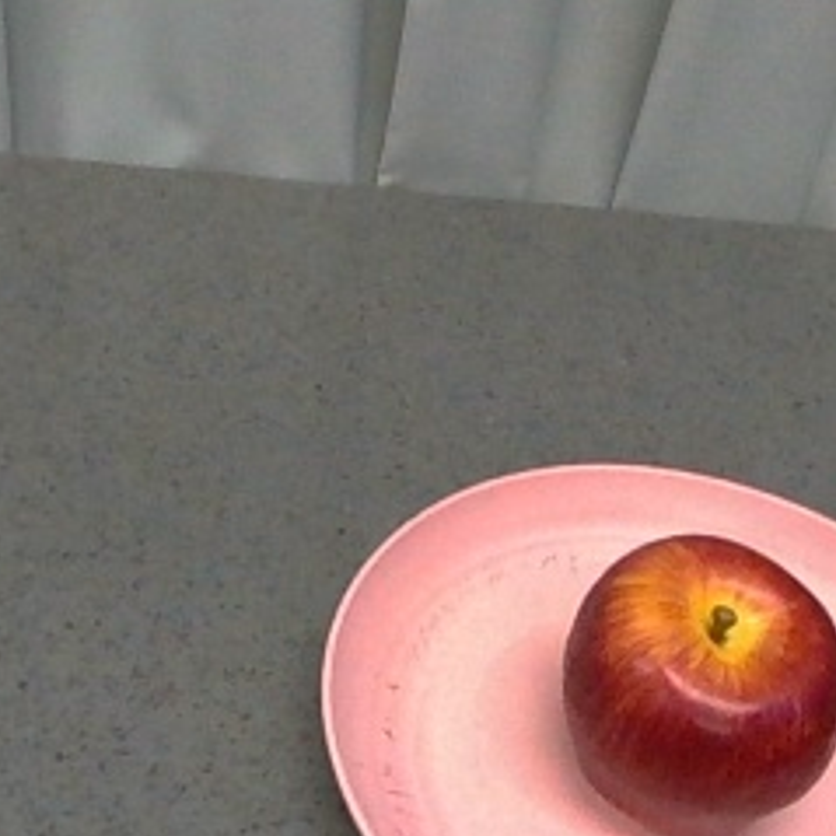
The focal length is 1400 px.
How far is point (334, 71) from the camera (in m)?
0.723
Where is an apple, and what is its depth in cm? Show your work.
Pixel: (704, 673)
Endpoints: (595, 583), (805, 793)
Size in the image = sqrt((805 - 595)^2 + (793 - 583)^2) = 297 px
Real size: about 7.9 cm
Distance = focal length * real size / size in the image = 1400 * 7.9 / 297 = 37.2 cm
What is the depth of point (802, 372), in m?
0.636
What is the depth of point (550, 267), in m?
0.699
